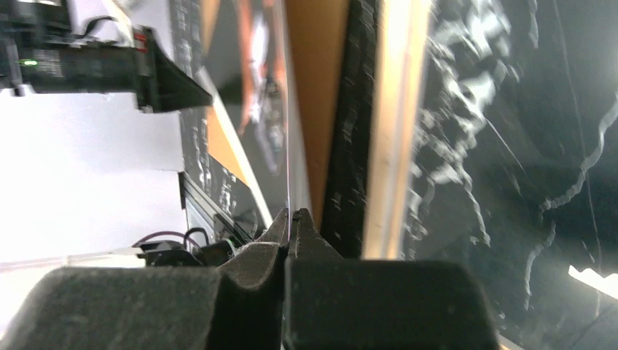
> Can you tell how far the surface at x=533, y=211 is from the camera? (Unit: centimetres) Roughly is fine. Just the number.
16
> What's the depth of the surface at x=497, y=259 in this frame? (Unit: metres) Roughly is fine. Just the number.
0.18
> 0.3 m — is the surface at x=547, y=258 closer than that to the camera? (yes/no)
yes
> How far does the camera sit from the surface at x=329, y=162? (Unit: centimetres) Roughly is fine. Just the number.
29
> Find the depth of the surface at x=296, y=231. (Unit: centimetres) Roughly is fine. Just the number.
11
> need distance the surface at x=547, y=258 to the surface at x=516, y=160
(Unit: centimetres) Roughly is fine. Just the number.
5
